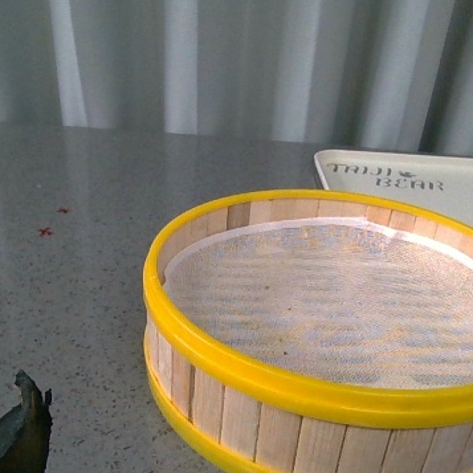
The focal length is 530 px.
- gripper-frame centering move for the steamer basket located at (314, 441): 3 centimetres right; 9 centimetres down.
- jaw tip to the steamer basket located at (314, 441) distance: 12 centimetres.
